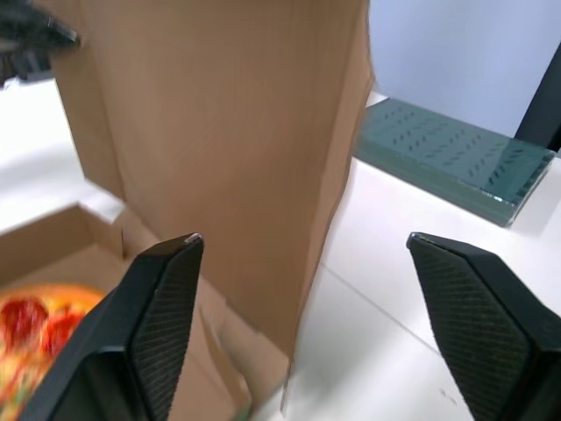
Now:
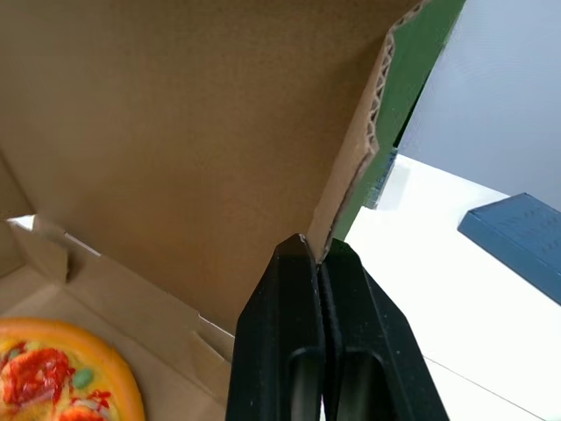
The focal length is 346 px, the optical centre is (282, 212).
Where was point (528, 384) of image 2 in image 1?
out of view
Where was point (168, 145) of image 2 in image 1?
[234, 152]
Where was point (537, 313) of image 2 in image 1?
out of view
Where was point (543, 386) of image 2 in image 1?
out of view
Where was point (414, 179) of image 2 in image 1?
out of view
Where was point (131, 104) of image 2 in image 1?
[203, 111]
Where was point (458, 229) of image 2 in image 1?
out of view
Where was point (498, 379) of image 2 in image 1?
out of view
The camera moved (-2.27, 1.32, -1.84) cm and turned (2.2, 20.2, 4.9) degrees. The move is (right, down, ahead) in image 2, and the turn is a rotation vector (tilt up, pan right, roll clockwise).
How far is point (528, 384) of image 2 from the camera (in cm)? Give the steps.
In image 1: out of view, so can't triangulate
Estimated depth ≈ 27.9 cm
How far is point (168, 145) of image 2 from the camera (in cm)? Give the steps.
In image 1: (234, 152)
Lens distortion: small
Without the rotation = (234, 152) rotated by (-2.2, -20.2, -4.9) degrees = (93, 170)
Parallax in x = 93 - 168 = -75 px
Pixels from centre = 93 - 282 = -189 px
Depth = (focal length * move right - pixels from centre * move ahead) / parallax = (346 * (-2.27) - (-189) * (-1.84)) / (-75) = (-785.42 - 347.76) / (-75) = -1133.18 / (-75) = 15.1 cm
